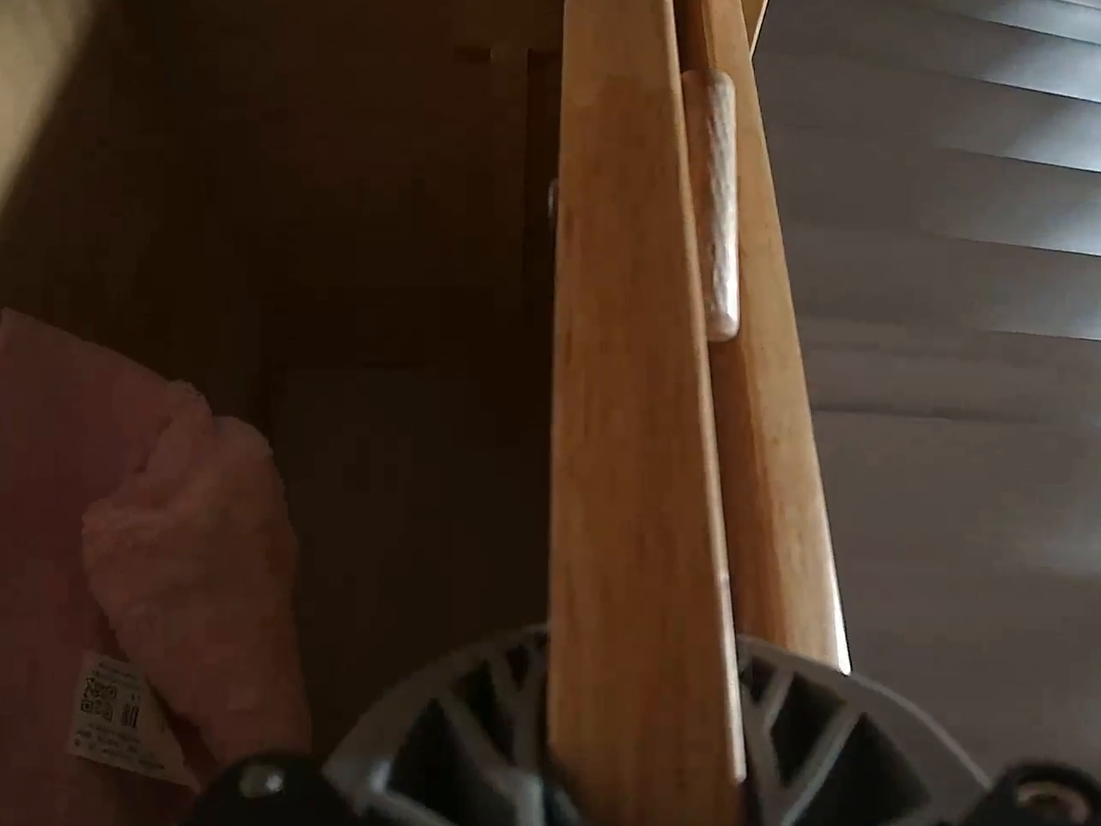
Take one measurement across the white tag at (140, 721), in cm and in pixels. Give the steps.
Real span ≈ 2.6 cm
Endpoints: (128, 770), (150, 685)
Apparent span = sqrt((150 - 128)^2 + (770 - 685)^2) = 88 px
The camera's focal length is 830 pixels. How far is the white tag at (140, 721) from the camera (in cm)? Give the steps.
Distance from the camera = focal length * real span / apparent span = 830 * 2.6 / 88 = 24.5 cm
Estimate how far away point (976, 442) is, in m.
1.283
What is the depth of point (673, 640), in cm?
9.7
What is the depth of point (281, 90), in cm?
33.8
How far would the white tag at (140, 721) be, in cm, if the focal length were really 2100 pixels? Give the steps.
Distance from the camera = focal length * real span / apparent span = 2100 * 2.6 / 88 = 62.0 cm
